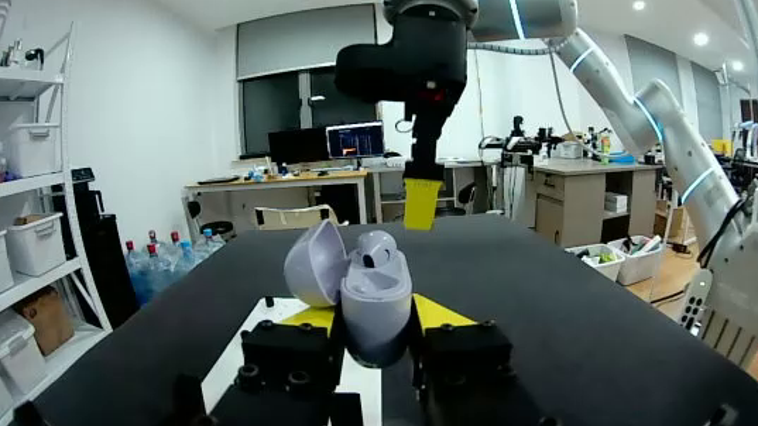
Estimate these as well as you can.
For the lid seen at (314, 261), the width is 2.2 centimetres.
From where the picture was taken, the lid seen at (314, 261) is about 9.8 centimetres away.
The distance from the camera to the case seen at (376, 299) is 9.3 centimetres.
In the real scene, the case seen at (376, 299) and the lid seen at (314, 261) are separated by 2.5 centimetres, point to point.
